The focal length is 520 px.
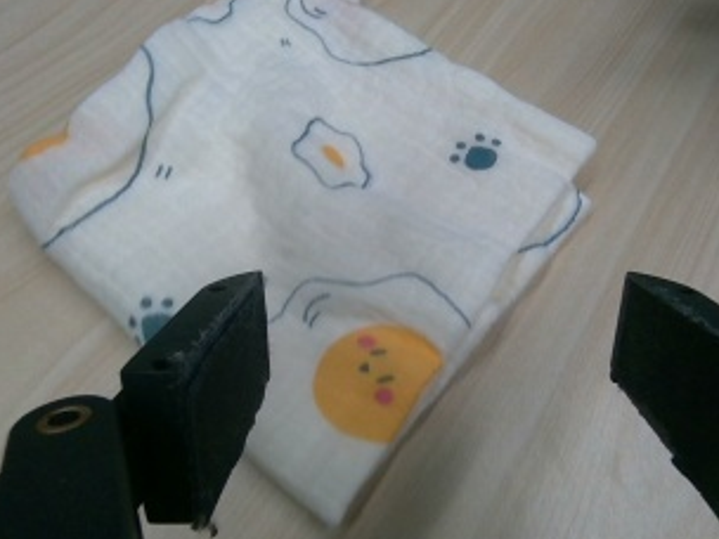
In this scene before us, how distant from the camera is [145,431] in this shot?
0.225 feet

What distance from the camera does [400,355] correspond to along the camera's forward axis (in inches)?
5.71

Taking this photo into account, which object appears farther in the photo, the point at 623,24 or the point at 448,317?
the point at 623,24

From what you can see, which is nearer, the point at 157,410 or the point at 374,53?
the point at 157,410

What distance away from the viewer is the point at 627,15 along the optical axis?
236 mm

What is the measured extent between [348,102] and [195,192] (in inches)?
2.53

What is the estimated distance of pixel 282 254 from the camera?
0.161 m

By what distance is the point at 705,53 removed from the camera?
8.79 inches

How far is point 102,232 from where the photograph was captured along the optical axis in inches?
6.27

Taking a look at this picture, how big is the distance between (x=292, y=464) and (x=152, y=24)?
0.196m

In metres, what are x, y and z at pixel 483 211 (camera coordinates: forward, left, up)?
(0.167, -0.041, 0.019)

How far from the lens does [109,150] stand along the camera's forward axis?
0.166 metres

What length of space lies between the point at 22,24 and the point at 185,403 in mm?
233

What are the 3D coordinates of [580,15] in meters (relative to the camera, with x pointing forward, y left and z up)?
(0.235, -0.105, 0.120)

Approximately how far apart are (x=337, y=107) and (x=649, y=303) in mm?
135

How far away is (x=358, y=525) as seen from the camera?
13.4cm

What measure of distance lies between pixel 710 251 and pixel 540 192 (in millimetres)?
67

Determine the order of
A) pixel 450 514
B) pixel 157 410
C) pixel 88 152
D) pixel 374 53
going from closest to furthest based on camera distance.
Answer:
pixel 157 410 → pixel 450 514 → pixel 88 152 → pixel 374 53

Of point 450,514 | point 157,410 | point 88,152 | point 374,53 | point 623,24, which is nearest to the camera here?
point 157,410

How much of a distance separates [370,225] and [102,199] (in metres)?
0.082

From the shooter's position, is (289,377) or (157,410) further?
(289,377)

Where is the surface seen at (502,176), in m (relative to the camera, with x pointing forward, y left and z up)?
(0.173, -0.049, 0.032)

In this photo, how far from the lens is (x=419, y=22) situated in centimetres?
23.1
